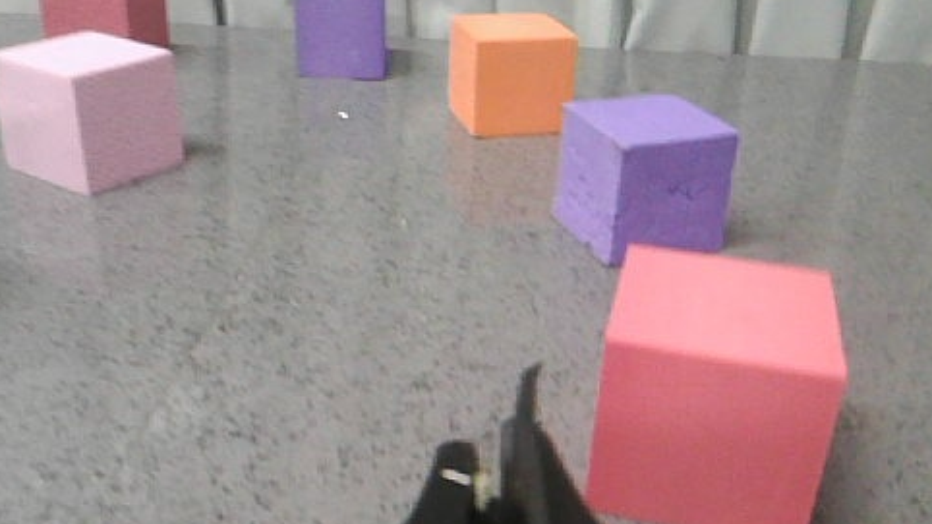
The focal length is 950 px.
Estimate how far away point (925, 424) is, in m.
0.322
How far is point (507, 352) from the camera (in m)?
0.351
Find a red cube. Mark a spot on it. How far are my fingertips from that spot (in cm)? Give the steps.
Where the fingertips would meet: at (503, 511), depth ~ 11.7 cm
Red cube: at (724, 370), depth ~ 24.6 cm
Ahead = object depth - fingertip depth = 24.6 - 11.7 = 12.9 cm
Right of the fingertips ~ 6.0 cm
Down from the fingertips ~ -0.1 cm
Straight-line distance = sqrt(ahead**2 + right**2 + down**2) = sqrt(12.9**2 + 6.0**2 + (-0.1)**2) = 14.2 cm
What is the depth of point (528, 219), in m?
0.460
